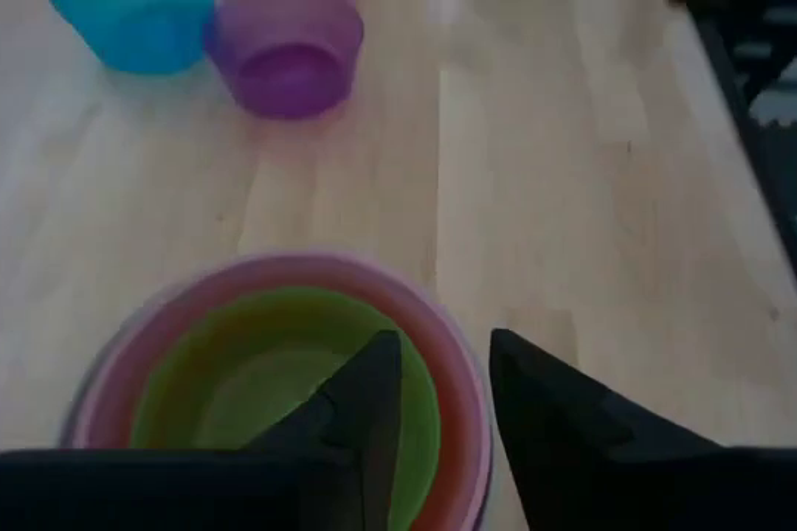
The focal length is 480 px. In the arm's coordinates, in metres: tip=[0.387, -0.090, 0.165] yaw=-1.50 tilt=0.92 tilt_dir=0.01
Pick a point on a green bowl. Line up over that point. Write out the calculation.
Green bowl: pixel (250, 362)
Where the gripper would land: (413, 446)
Error right in the picture ≈ -0.075 m
Error up in the picture ≈ 0.041 m
Picture right, in the arm's axes = (cos(yaw), sin(yaw)) = (cos(-1.50), sin(-1.50)) = (0.071, -0.997)
Picture up, in the arm's axes = (-sin(yaw), cos(yaw)) = (0.997, 0.071)
Move = error right * picture right + error up * picture up = -0.075 * (0.071, -0.997) + 0.041 * (0.997, 0.071) = (0.036, 0.078) m
New position = tip + move = (0.387, -0.090) + (0.036, 0.078) = (0.423, -0.012) m
Distance to move = sqrt(0.036^2 + 0.078^2) = 0.086 m
Lined up before moving (within 0.02 m)? 0.086 >= 0.02, so no
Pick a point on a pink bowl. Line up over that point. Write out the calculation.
Pink bowl: pixel (349, 275)
Where the gripper would land: (413, 446)
Error right in the picture ≈ -0.030 m
Error up in the picture ≈ 0.070 m
Picture right, in the arm's axes = (cos(yaw), sin(yaw)) = (cos(-1.50), sin(-1.50)) = (0.071, -0.997)
Picture up, in the arm's axes = (-sin(yaw), cos(yaw)) = (0.997, 0.071)
Move = error right * picture right + error up * picture up = -0.030 * (0.071, -0.997) + 0.070 * (0.997, 0.071) = (0.068, 0.035) m
New position = tip + move = (0.387, -0.090) + (0.068, 0.035) = (0.455, -0.055) m
Distance to move = sqrt(0.068^2 + 0.035^2) = 0.076 m
Lined up before moving (within 0.02 m)? 0.076 >= 0.02, so no
